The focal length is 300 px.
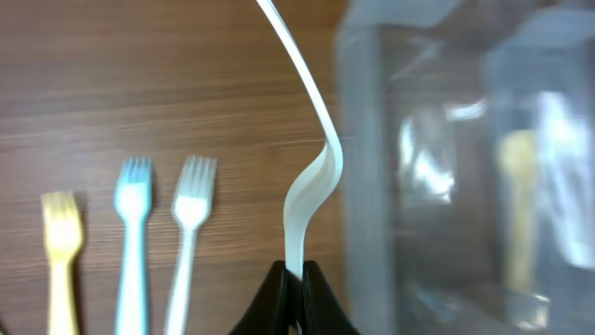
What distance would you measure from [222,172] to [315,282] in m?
0.208

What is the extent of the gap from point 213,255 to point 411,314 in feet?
0.633

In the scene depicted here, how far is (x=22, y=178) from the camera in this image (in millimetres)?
245

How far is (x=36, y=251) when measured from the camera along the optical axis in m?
0.242

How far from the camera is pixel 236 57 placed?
0.280 metres

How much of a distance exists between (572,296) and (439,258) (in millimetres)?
156

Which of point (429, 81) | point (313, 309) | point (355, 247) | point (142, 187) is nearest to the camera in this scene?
point (313, 309)

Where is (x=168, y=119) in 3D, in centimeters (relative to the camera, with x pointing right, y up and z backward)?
(-11.4, 4.3, -26.6)

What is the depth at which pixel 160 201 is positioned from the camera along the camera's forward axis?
10.21 inches

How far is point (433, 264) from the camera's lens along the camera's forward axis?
0.291m

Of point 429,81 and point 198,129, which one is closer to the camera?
point 198,129

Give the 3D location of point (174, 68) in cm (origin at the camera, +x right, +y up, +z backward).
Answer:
(-11.1, 9.0, -27.1)

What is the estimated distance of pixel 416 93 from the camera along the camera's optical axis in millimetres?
303

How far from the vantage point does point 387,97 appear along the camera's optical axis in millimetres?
298

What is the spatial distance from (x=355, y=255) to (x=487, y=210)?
14.6 centimetres

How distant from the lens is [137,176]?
0.830 feet

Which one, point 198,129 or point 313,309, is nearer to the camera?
point 313,309

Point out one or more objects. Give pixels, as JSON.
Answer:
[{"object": "thin white utensil", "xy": [314, 173]}]
